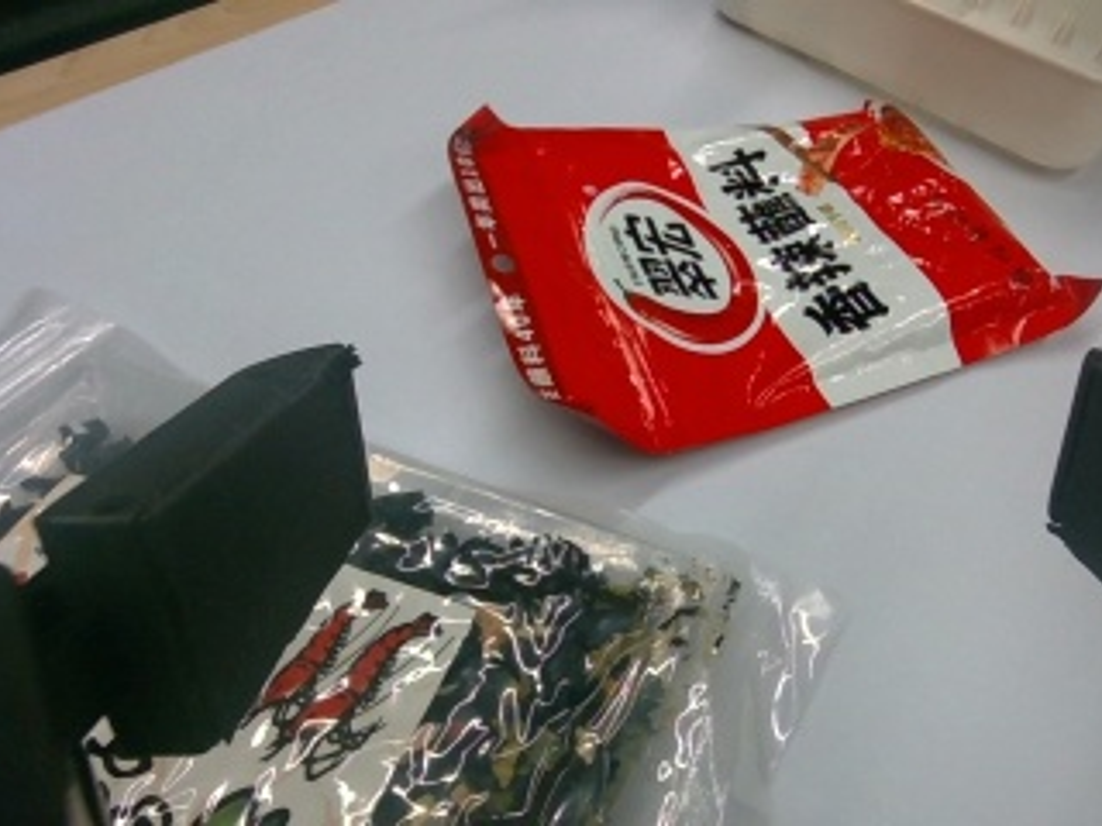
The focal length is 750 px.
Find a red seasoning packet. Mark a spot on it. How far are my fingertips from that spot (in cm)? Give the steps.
Where the fingertips would meet: at (693, 381), depth: about 10.8 cm
Red seasoning packet: at (749, 273), depth: about 28.8 cm
Ahead = object depth - fingertip depth = 28.8 - 10.8 = 18.0 cm
Right of the fingertips: about 2.9 cm
Down from the fingertips: about -4.9 cm
Total distance = sqrt(ahead^2 + right^2 + down^2) = sqrt(18.0^2 + 2.9^2 + (-4.9)^2) = 18.9 cm
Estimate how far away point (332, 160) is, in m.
0.312
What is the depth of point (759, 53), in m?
0.389
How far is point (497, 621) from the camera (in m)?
0.186
